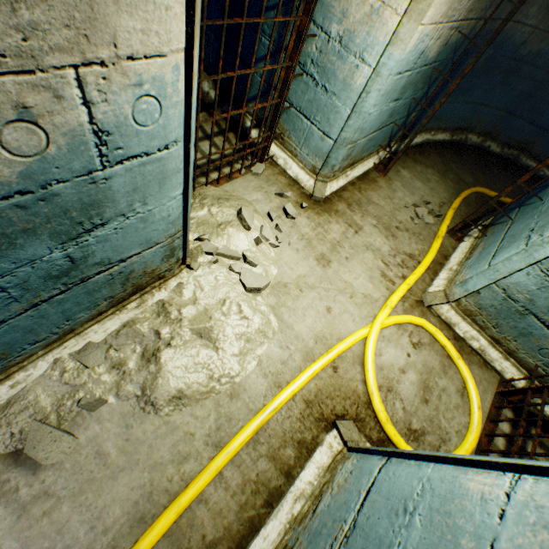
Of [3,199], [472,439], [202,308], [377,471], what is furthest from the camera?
[472,439]

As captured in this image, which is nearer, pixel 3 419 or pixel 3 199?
pixel 3 199

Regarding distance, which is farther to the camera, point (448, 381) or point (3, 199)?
point (448, 381)

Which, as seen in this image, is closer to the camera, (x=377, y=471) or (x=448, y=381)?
(x=377, y=471)

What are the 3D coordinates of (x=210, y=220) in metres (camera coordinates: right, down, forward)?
(-0.57, -0.48, 2.45)

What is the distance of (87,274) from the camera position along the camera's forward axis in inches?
54.0

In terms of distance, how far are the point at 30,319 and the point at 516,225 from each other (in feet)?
12.9

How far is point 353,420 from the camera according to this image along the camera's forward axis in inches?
82.0

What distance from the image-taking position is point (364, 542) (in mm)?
1109

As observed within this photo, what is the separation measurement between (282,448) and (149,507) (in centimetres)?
83

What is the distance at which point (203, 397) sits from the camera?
1860 millimetres

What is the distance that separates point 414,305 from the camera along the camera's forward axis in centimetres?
282

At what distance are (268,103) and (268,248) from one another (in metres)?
1.26

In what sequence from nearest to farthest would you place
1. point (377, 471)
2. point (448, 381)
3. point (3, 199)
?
1. point (3, 199)
2. point (377, 471)
3. point (448, 381)

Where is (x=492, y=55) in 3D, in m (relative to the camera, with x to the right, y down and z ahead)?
(2.90, -2.91, 3.65)

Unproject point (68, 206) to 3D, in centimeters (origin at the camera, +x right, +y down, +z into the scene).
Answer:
(-76, -25, 101)

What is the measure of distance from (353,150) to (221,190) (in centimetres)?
149

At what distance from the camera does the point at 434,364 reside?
254cm

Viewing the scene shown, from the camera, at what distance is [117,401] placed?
1718mm

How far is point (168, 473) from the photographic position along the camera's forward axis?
163 centimetres

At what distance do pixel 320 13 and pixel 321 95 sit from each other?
1.83 feet

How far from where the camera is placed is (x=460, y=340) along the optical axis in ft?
9.10

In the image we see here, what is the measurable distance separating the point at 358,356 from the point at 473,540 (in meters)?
1.54
